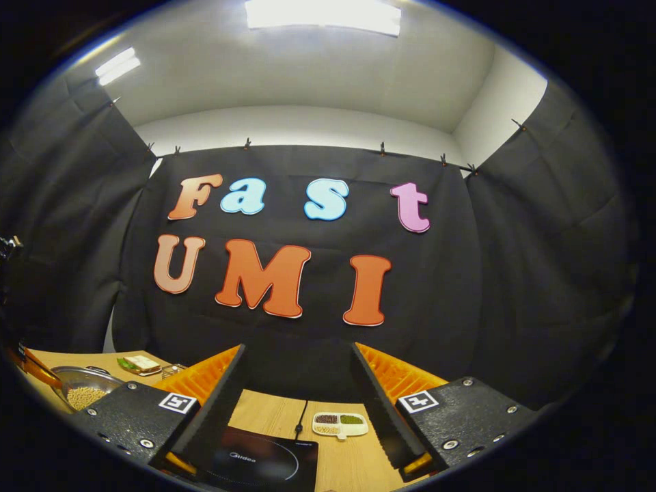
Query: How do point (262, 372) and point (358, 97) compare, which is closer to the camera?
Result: point (262, 372)
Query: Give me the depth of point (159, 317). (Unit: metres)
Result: 0.720
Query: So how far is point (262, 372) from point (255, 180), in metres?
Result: 0.945
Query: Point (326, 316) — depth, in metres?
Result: 0.741
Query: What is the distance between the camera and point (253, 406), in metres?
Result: 0.497
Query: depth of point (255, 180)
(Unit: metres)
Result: 0.956
